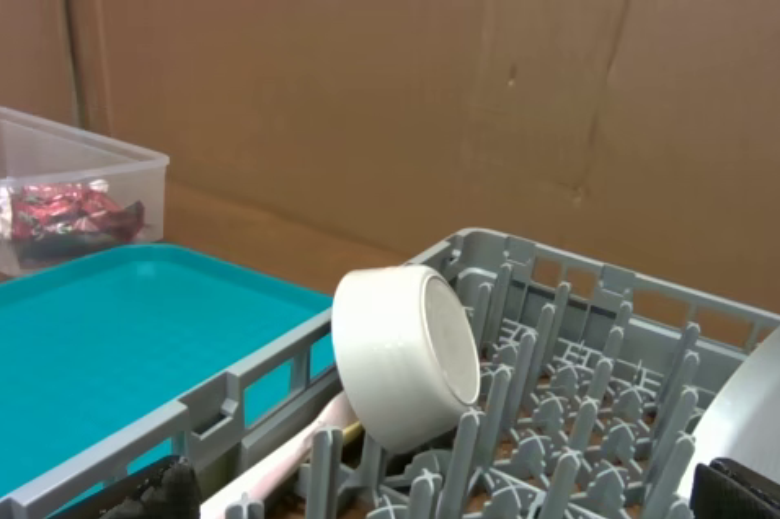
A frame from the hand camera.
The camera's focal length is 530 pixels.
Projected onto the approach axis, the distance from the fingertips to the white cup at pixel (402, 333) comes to 17.5 cm.
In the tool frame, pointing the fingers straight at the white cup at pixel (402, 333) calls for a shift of 2.4 cm to the left and 6.6 cm down.
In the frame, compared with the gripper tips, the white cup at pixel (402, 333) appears higher.
